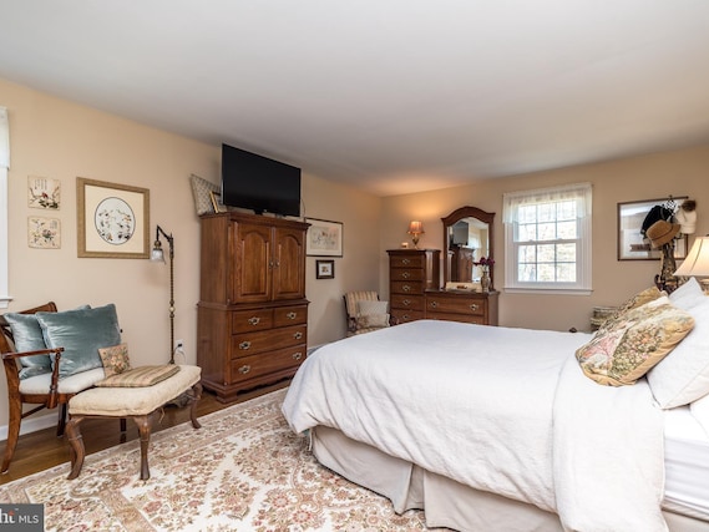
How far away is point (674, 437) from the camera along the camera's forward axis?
117 cm

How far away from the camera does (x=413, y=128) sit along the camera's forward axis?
315 centimetres

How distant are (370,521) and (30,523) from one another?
1.55 metres

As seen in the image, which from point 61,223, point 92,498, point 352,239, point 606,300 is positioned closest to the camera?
point 92,498

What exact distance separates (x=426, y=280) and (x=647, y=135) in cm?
278

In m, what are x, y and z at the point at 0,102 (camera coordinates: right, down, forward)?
(-2.38, -1.10, 2.44)

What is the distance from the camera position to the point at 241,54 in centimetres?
209

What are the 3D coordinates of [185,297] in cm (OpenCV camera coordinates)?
(-163, 30, 348)

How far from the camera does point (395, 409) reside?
5.66ft

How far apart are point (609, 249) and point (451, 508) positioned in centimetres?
362

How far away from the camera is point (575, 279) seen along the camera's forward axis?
4.24 m

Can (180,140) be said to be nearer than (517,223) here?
Yes

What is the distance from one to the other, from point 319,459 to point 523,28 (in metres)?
2.59

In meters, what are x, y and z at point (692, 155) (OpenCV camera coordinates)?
(3.38, -1.11, 3.59)

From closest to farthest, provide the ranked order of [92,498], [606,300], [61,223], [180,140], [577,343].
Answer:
[92,498]
[577,343]
[61,223]
[180,140]
[606,300]

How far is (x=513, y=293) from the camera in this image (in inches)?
183

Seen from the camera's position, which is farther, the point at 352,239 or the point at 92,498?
the point at 352,239

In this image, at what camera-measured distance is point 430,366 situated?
176 cm

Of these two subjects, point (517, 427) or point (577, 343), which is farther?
point (577, 343)

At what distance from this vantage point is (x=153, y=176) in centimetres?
325

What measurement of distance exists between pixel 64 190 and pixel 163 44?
4.89ft

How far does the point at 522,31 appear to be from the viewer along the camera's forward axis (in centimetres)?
185

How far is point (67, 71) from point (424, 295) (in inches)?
163
